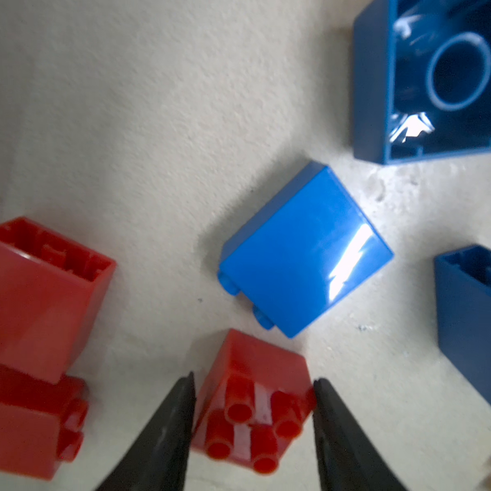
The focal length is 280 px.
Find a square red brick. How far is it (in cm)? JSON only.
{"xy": [259, 418], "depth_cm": 8.1}
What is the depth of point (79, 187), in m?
0.084
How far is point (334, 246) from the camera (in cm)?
7.4
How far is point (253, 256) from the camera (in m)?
0.075
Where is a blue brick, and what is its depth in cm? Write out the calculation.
Location: (305, 251)
Endpoints: (245, 295), (358, 205)
Size in pixels = √((358 − 245)² + (295 − 205)²) = 144 px
Physical size ≈ 3.8 cm
Distance = focal length × physical size / size in pixels = 280 × 3.8 / 144 = 7.4 cm
